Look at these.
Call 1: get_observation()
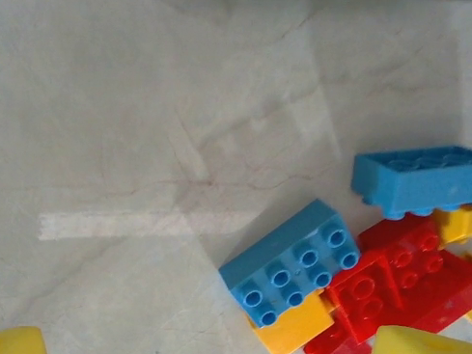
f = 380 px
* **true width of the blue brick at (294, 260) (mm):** 36
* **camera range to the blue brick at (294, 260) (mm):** 180
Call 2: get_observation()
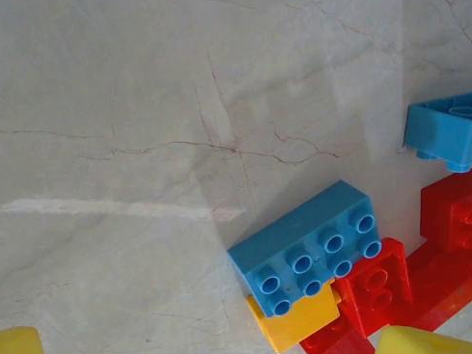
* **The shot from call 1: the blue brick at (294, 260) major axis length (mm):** 63
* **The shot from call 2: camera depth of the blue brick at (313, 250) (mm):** 162
